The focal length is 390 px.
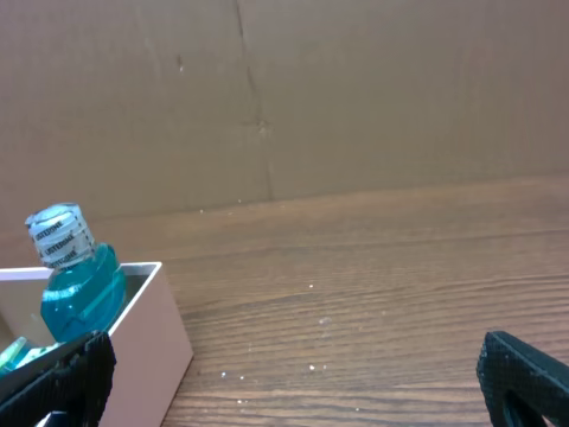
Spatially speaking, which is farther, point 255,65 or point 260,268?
point 255,65

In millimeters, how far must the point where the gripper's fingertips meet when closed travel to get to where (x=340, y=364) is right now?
245

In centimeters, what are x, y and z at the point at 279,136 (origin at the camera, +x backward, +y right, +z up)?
(-59.4, -0.8, 11.8)

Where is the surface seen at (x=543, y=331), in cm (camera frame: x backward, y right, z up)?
(-31.4, 21.5, -9.8)

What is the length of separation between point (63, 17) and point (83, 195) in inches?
11.05

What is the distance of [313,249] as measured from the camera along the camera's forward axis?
1.596 ft

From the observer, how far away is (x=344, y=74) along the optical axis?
0.542m

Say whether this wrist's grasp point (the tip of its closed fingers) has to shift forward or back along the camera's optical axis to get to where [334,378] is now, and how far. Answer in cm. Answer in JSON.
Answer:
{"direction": "forward", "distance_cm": 21.2}

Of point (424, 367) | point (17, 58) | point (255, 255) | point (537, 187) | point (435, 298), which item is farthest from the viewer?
point (17, 58)

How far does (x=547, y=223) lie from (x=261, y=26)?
446 mm

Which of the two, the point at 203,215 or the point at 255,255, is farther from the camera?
the point at 203,215

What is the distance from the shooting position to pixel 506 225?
0.463 meters

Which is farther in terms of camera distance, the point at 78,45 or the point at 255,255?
the point at 78,45

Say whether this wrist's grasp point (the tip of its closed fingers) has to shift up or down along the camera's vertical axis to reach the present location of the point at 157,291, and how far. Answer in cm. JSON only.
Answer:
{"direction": "down", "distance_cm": 2.6}

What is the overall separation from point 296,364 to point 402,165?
1.241 ft

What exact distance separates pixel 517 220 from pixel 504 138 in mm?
151

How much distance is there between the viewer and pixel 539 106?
534 millimetres

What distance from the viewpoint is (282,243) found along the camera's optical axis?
0.511 metres

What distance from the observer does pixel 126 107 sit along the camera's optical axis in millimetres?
595

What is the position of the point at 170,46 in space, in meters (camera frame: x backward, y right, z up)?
(-0.550, -0.164, 0.239)

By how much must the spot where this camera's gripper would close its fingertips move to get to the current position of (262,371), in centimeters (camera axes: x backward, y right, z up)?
(-23.0, -2.0, -9.9)

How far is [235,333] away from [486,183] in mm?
440

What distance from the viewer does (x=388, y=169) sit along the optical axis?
599 millimetres

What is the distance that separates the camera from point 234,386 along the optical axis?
316mm

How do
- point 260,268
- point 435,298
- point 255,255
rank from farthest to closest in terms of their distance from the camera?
1. point 255,255
2. point 260,268
3. point 435,298

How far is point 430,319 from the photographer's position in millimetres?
347

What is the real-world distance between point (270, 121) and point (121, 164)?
0.262 metres
